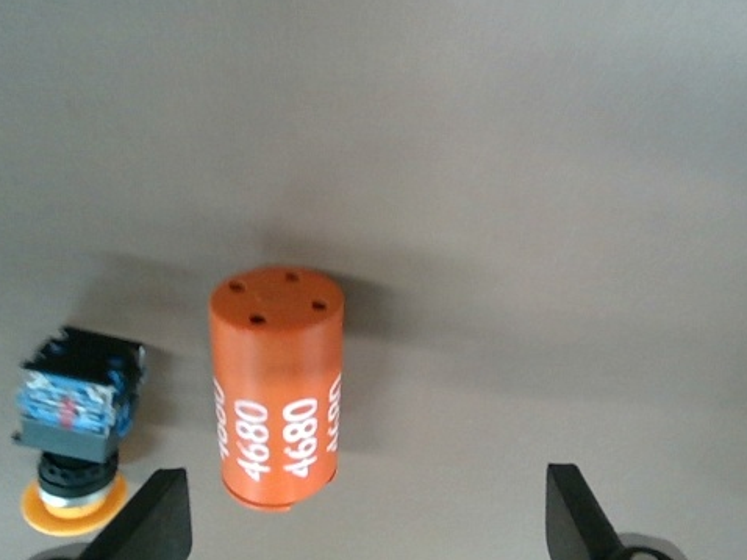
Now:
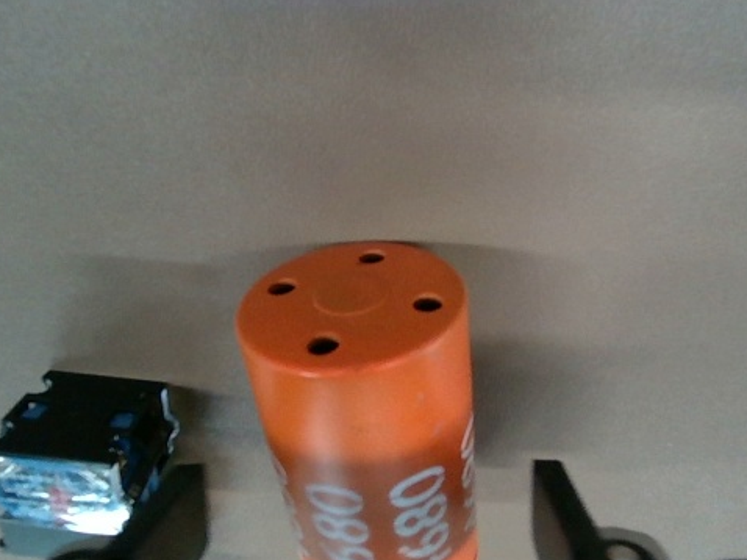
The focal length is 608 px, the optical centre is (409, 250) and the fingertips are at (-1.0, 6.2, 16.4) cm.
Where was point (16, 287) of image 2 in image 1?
[59, 266]
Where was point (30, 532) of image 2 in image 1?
[41, 429]
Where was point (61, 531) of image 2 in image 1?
[64, 431]
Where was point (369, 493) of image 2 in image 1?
[271, 409]
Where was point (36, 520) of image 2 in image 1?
[48, 420]
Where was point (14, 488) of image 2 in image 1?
[38, 395]
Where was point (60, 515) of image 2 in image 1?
[65, 418]
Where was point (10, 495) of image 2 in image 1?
[33, 400]
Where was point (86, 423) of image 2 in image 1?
[91, 359]
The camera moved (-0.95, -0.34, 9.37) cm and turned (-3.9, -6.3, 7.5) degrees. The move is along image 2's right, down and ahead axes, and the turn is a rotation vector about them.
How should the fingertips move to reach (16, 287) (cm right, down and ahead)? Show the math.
Match in image 1: (59, 266)
Lens distortion: small
With the camera's turn undone = (59, 266) rotated by (3.9, 6.3, -7.5) degrees = (145, 264)
Parallax in x = 145 - 16 = 129 px
Pixels from centre = 145 - 409 = -264 px
Depth = (focal length · move right - pixels from centre · move ahead) / parallax = (608 · (-0.95) - (-264) · 9.37) / 129 = (-577.6 - (-2473.68)) / 129 = 1896.08 / 129 = 14.7 cm
Right of the camera = (x - centre x) · depth / focal length = (16 - 409) · 14.7 / 608 = -9.5 cm
Down from the camera = (y - centre y) · depth / focal length = (287 - 250) · 14.7 / 608 = 0.9 cm
From the fingertips = (right, down, depth) - fingertips = (-9.5, 0.9, 14.7) - (-1.0, 6.2, 16.4) = (-8.5, -5.3, -1.7) cm
If I closed now, would that point be between the fingertips? no
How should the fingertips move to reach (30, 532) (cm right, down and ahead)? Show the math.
Match in image 1: (41, 429)
Lens distortion: small
With the camera's turn undone = (41, 429) rotated by (3.9, 6.3, -7.5) degrees = (154, 415)
Parallax in x = 154 - 30 = 124 px
Pixels from centre = 154 - 409 = -255 px
Depth = (focal length · move right - pixels from centre · move ahead) / parallax = (608 · (-0.95) - (-255) · 9.37) / 124 = (-577.6 - (-2389.35)) / 124 = 1811.75 / 124 = 14.6 cm
Right of the camera ≈ -9.2 cm
Down from the camera ≈ 6.9 cm
From the fingertips = (right, down, depth) - fingertips = (-9.2, 6.9, 14.6) - (-1.0, 6.2, 16.4) = (-8.2, 0.7, -1.8) cm
If I closed now, would that point be between the fingertips? no
